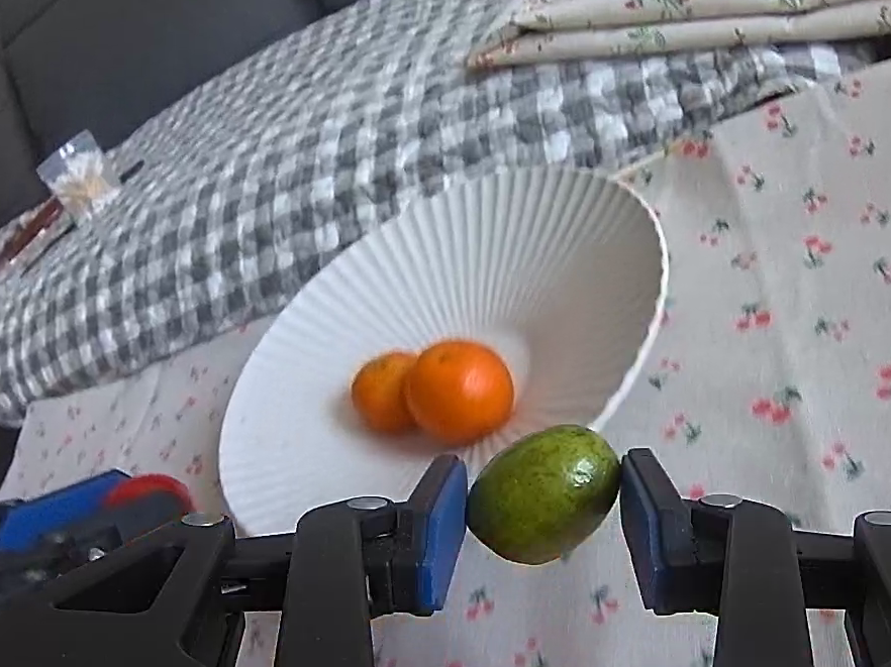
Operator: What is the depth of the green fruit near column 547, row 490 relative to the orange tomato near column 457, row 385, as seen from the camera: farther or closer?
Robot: closer
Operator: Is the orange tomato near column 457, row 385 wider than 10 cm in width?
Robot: no
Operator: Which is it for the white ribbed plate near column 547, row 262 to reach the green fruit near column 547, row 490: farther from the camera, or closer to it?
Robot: closer
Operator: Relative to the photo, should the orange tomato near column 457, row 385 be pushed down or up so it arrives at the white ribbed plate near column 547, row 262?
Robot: up
